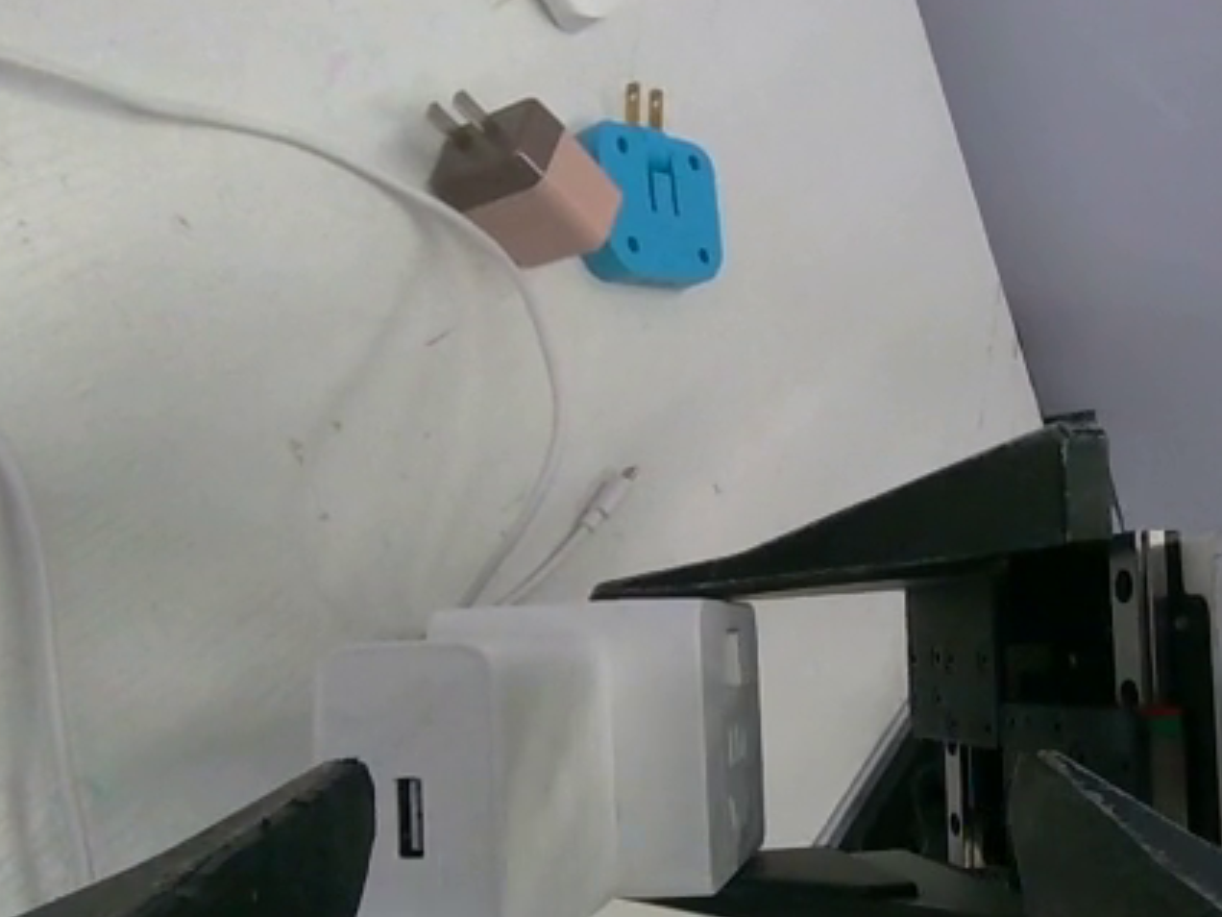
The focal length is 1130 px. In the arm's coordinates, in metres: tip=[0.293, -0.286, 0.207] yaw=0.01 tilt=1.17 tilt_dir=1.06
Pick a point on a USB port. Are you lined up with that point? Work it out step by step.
USB port: at (407, 785)
Where the gripper would land if it went straight down: (509, 751)
Error right in the image ≈ -0.013 m
Error up in the image ≈ -0.005 m
Image right, in the arm's axes = (cos(yaw), sin(yaw)) = (cos(0.01), sin(0.01)) = (1.000, 0.010)
Image up, in the arm's axes = (-sin(yaw), cos(yaw)) = (-0.010, 1.000)
Move = error right · image right + error up · image up = -0.013 · (1.000, 0.010) + (-0.005) · (-0.010, 1.000) = (-0.013, -0.005) m
Target = tip + move = (0.293, -0.286) + (-0.013, -0.005) = (0.280, -0.291) m
Length of the move = √((-0.013)² + (-0.005)²) = 0.014 m
Lined up (within 0.02 m)? 0.014 < 0.02, so yes
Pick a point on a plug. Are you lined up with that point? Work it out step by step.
Plug: at (517, 174)
Where the gripper would land if it went straight down: (509, 751)
Error right in the image ≈ 0.098 m
Error up in the image ≈ 0.162 m
Image right, in the arm's axes = (cos(yaw), sin(yaw)) = (cos(0.01), sin(0.01)) = (1.000, 0.010)
Image up, in the arm's axes = (-sin(yaw), cos(yaw)) = (-0.010, 1.000)
Move = error right · image right + error up · image up = 0.098 · (1.000, 0.010) + 0.162 · (-0.010, 1.000) = (0.096, 0.163) m
Target = tip + move = (0.293, -0.286) + (0.096, 0.163) = (0.389, -0.123) m
Length of the move = √(0.096² + 0.163²) = 0.189 m
Lined up (within 0.02 m)? 0.189 ≥ 0.02, so no
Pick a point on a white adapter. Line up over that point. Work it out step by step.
White adapter: at (560, 756)
Where the gripper would land if it went straight down: (509, 751)
Error right in the image ≈ 0.020 m
Error up in the image ≈ -0.002 m
Image right, in the arm's axes = (cos(yaw), sin(yaw)) = (cos(0.01), sin(0.01)) = (1.000, 0.010)
Image up, in the arm's axes = (-sin(yaw), cos(yaw)) = (-0.010, 1.000)
Move = error right · image right + error up · image up = 0.020 · (1.000, 0.010) + (-0.002) · (-0.010, 1.000) = (0.020, -0.002) m
Target = tip + move = (0.293, -0.286) + (0.020, -0.002) = (0.313, -0.288) m
Length of the move = √(0.020² + (-0.002)²) = 0.02010 m
Lined up to begin with (within 0.02 m)? 0.02010 ≥ 0.02, so no
